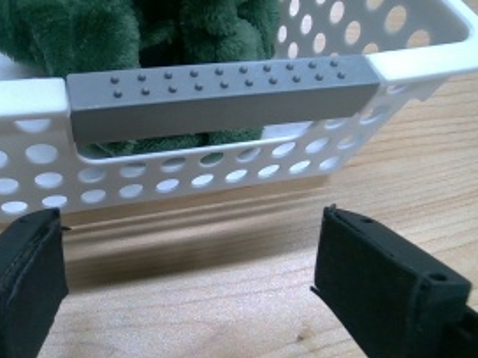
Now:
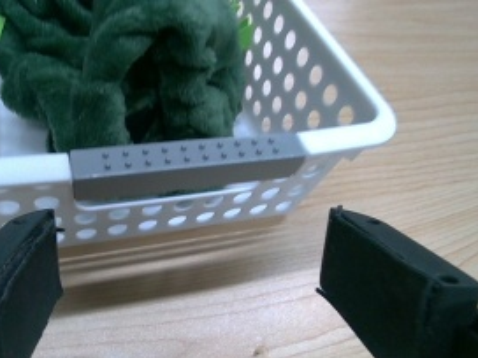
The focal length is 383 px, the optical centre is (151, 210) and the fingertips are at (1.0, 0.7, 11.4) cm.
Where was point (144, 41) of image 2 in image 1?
out of view
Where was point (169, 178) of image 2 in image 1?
[200, 111]
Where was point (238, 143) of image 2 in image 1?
[290, 65]
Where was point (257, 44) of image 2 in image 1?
out of view
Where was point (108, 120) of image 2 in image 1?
[117, 47]
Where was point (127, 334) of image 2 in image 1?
[144, 316]
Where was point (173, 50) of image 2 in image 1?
out of view
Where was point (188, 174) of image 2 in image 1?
[226, 107]
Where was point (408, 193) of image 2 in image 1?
[473, 150]
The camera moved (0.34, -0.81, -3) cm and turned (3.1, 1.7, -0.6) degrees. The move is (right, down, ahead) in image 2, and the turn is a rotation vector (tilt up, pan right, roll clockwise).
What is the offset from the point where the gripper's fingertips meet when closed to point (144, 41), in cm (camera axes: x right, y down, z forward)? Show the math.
Same point in image 1: out of view, so can't triangulate
Depth by eye ≈ 14.7 cm
Right of the camera = (x - centre x) × depth / focal length = (144 - 151) × 14.7 / 383 = -0.3 cm
Down from the camera = (y - centre y) × depth / focal length = (41 - 210) × 14.7 / 383 = -6.5 cm
Offset = (right, down, depth) - fingertips = (-0.3, -6.5, 14.7) - (1.0, 0.7, 11.4) = (-1.3, -7.2, 3.3) cm
Is that point where the fingertips would close? no
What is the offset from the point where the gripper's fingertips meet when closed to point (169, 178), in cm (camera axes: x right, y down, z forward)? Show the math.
Same point in image 1: (200, 111)
Lens distortion: small
With the camera's turn undone = (200, 111) rotated by (-3.1, -1.7, 0.6) degrees = (189, 134)
Shift in y = 134 - 178 = -44 px
Pixels from centre = 134 - 210 = -76 px
Depth = (focal length × move down - pixels from centre × move ahead) / shift = (383 × (-0.81) - (-76) × (-3)) / (-44) = (-310.23 - 228) / (-44) = -538.23 / (-44) = 12.2 cm
Right of the camera = (x - centre x) × depth / focal length = (169 - 151) × 12.2 / 383 = 0.6 cm
Down from the camera = (y - centre y) × depth / focal length = (178 - 210) × 12.2 / 383 = -1.0 cm
Offset = (right, down, depth) - fingertips = (0.6, -1.0, 12.2) - (1.0, 0.7, 11.4) = (-0.4, -1.7, 0.8) cm
Is that point where the fingertips would close? maybe
